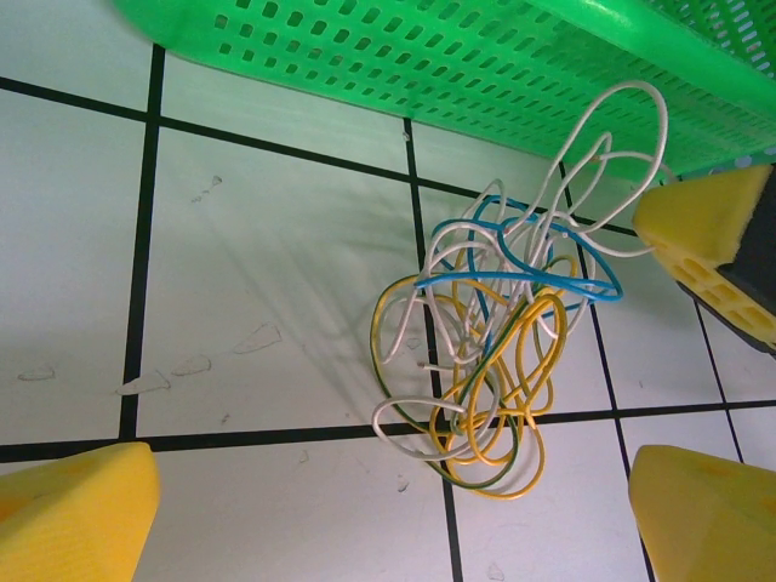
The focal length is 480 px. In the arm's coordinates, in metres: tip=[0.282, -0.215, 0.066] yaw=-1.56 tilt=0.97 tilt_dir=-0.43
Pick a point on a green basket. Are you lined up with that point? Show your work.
Green basket: at (502, 72)
Where the gripper would land if lowered vertically: (288, 474)
Offset right in the picture ≈ 0.045 m
Offset up in the picture ≈ 0.128 m
Picture right, in the arm's axes = (cos(yaw), sin(yaw)) = (cos(-1.56), sin(-1.56)) = (0.011, -1.000)
Picture up, in the arm's axes = (-sin(yaw), cos(yaw)) = (1.000, 0.011)
Move = offset right · picture right + offset up · picture up = 0.045 · (0.011, -1.000) + 0.128 · (1.000, 0.011) = (0.128, -0.044) m
New position = tip + move = (0.282, -0.215) + (0.128, -0.044) = (0.410, -0.259) m
Length of the move = √(0.128² + (-0.044)²) = 0.135 m
Lined up (within 0.02 m)? 0.135 ≥ 0.02, so no
